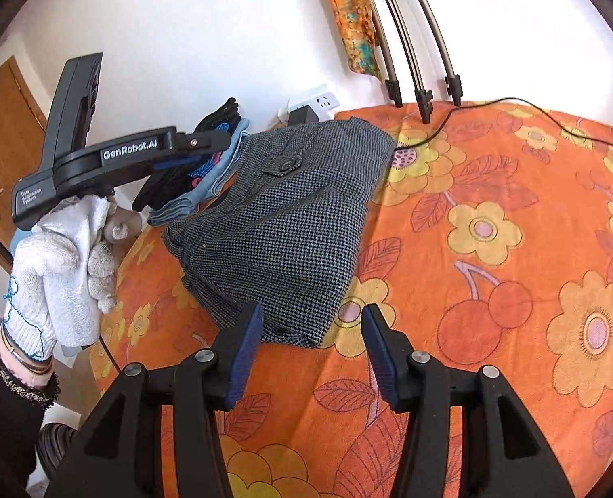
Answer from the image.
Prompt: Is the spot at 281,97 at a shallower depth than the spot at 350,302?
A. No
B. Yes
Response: A. No

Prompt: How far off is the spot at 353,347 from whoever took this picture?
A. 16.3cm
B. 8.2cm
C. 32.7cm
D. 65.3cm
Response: A. 16.3cm

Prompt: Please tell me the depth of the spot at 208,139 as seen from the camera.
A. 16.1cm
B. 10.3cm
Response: A. 16.1cm

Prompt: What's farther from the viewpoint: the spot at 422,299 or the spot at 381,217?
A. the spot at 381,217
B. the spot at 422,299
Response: A. the spot at 381,217

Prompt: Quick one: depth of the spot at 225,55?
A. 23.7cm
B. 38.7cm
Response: B. 38.7cm

